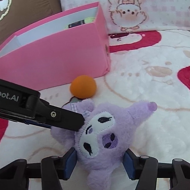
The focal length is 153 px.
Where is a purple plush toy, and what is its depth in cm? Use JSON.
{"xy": [100, 136], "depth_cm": 12.6}
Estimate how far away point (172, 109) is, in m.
0.193
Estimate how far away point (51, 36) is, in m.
0.217
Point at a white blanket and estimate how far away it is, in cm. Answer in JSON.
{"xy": [171, 101], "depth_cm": 20.1}
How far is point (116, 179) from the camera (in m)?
0.154
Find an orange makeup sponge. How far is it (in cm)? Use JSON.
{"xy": [83, 86], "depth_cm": 23.8}
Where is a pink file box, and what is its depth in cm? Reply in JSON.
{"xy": [50, 64], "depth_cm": 26.3}
